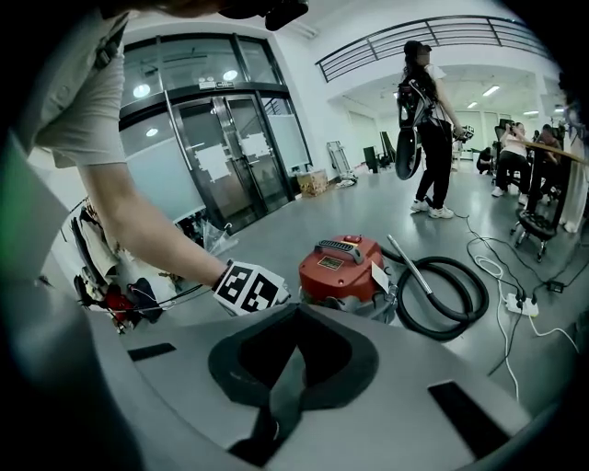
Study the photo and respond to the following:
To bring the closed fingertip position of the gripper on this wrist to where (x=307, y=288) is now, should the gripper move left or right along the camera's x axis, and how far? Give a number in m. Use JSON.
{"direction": "right", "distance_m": 0.038}

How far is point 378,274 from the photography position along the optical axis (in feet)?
1.069

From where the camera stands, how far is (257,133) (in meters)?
2.264

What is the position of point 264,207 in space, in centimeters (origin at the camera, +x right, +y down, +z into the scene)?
(-63.0, -54.7, 269.5)

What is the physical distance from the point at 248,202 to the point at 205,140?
129.1 centimetres

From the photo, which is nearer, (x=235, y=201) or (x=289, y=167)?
(x=235, y=201)

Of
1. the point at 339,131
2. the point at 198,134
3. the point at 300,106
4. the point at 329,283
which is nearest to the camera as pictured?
the point at 329,283

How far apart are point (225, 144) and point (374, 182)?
3.005 m

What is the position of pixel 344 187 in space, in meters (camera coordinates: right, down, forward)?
(1.080, -1.071, 2.934)

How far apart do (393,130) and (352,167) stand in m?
4.473

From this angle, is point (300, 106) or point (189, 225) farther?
point (300, 106)

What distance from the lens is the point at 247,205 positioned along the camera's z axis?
244.9 centimetres

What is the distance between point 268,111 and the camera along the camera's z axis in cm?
234.2

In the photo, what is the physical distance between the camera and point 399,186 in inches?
82.12

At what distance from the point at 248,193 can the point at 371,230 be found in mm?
2113

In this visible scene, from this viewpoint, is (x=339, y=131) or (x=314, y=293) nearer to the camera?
(x=314, y=293)

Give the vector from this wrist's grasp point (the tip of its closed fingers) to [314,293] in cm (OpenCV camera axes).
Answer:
(5.4, 10.1, 24.0)

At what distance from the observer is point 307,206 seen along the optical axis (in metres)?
2.431

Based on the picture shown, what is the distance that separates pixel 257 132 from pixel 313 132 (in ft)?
4.329

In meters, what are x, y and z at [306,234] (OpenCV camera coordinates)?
(0.108, -0.010, 1.555)

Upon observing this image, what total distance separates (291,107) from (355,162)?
8.628 feet

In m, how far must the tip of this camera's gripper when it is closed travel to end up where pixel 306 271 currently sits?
0.273

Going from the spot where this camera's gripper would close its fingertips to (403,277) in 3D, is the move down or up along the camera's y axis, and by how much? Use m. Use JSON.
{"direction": "down", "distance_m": 0.187}

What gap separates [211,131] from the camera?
1751 millimetres

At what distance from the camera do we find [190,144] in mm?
1600

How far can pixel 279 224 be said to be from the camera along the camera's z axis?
2070mm

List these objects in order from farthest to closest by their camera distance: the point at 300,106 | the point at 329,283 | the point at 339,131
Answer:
the point at 339,131 → the point at 300,106 → the point at 329,283
